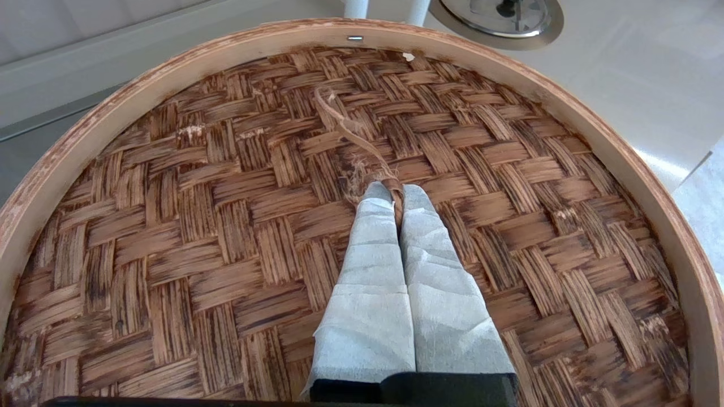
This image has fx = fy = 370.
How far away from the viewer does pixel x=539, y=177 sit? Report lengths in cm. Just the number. 16.7
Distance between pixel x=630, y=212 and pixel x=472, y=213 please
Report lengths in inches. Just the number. 2.9
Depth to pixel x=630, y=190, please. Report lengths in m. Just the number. 0.167
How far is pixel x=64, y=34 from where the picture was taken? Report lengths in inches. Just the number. 18.7
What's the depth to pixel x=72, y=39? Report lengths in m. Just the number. 0.487
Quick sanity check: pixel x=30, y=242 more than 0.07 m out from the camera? yes
